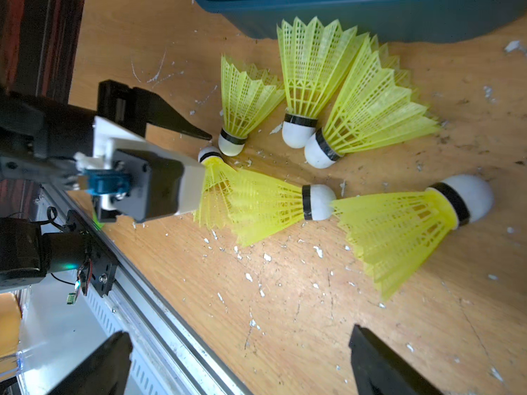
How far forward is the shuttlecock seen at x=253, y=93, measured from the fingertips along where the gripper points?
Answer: 14.5 centimeters.
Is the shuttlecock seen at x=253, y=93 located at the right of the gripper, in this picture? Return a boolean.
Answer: True
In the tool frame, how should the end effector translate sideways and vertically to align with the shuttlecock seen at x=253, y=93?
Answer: Right: 1.5 centimeters and up: 8.0 centimeters.
